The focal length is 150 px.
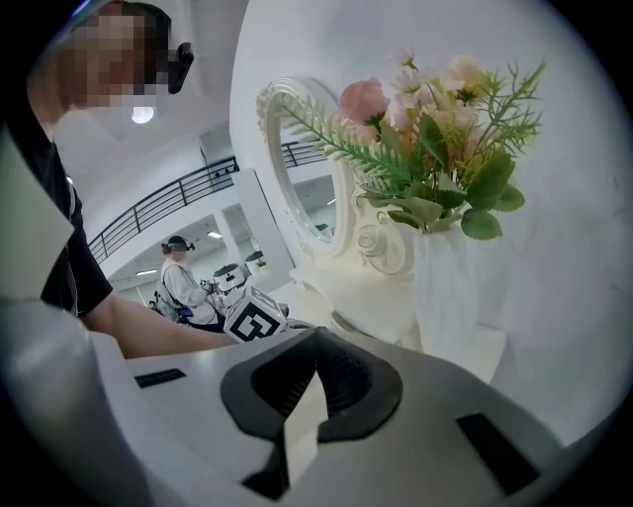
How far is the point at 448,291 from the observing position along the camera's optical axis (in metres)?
0.108

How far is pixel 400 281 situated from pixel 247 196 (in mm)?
1566

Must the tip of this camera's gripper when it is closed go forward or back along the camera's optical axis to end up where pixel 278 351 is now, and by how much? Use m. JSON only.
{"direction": "back", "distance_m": 0.036}

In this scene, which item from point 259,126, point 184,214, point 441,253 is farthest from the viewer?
point 184,214

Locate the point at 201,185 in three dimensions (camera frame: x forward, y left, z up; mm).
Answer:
(2868, 2792, 1665)

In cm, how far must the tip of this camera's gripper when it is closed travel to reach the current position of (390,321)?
15.1

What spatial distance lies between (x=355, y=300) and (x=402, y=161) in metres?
0.263

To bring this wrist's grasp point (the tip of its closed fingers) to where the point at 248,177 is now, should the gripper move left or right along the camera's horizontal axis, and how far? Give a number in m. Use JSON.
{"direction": "left", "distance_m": 0.716}

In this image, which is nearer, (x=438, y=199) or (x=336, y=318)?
(x=438, y=199)

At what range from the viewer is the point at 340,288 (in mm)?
380

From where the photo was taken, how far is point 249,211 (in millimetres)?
1408

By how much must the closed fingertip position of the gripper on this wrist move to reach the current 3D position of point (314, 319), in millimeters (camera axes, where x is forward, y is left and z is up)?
(364, 5, -159)

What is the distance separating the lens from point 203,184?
2.883 meters

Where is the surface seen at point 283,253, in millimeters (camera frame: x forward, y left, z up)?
(1543, 360, 11)

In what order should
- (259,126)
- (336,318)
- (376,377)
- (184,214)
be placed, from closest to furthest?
(376,377) < (336,318) < (259,126) < (184,214)

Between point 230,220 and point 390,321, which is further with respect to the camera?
point 230,220

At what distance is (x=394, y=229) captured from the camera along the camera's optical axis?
0.244m

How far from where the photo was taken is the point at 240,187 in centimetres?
136.6

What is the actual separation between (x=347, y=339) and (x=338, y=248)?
364mm

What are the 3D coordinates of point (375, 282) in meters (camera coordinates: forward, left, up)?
(0.327, -0.132, -0.063)

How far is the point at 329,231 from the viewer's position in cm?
57.5

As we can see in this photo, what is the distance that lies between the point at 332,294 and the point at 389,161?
324 millimetres

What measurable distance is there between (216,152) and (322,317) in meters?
4.687

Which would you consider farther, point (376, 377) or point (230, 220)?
point (230, 220)

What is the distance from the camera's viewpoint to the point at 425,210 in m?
0.099

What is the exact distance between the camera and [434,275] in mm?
116

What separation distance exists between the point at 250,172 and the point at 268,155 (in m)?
0.980
